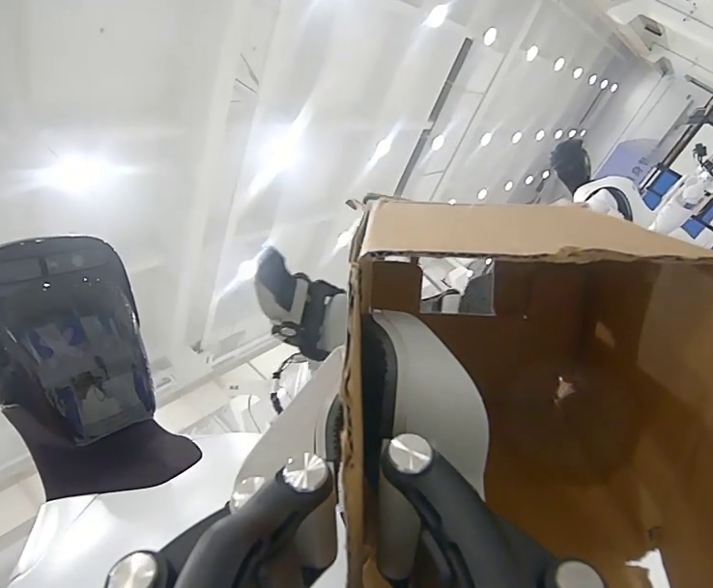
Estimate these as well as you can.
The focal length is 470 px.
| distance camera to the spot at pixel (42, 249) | 438 mm |
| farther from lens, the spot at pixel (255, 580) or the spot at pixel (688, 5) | The spot at pixel (688, 5) |
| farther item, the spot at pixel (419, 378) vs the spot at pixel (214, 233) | The spot at pixel (214, 233) |
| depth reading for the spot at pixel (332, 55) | 4513 mm |
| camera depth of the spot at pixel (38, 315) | 422 mm |
